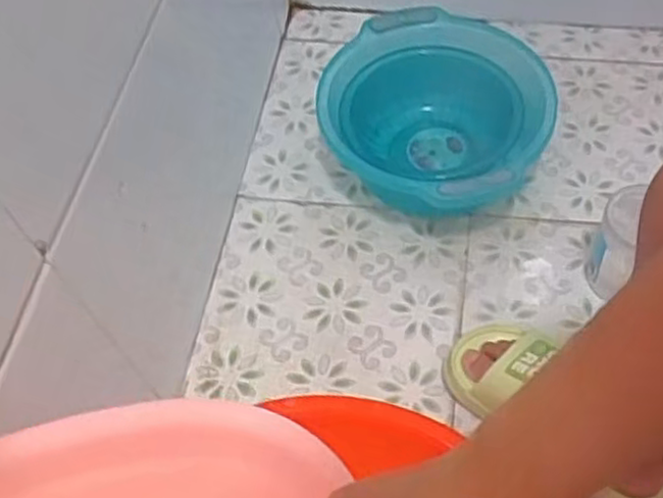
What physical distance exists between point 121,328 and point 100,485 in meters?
0.56

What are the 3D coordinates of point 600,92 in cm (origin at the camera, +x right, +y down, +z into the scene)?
(39.6, -22.9, 105.1)

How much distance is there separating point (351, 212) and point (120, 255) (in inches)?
11.33

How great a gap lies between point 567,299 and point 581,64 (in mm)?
431

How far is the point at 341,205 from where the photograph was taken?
0.99 m

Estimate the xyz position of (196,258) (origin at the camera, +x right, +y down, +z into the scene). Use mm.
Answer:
(-167, 15, 993)

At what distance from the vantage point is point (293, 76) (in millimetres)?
1167

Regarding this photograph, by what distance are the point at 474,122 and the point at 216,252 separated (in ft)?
1.29

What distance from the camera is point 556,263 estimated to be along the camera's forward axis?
0.89m

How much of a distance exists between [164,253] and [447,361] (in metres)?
0.39

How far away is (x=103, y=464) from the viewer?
369 millimetres

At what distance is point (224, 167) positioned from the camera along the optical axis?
1044mm

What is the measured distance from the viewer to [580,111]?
1.03m

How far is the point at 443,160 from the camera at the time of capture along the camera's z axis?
3.280ft

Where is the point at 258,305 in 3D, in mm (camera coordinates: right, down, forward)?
(-82, 69, 903)

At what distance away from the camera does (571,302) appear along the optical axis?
0.85m

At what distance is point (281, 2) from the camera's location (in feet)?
3.93
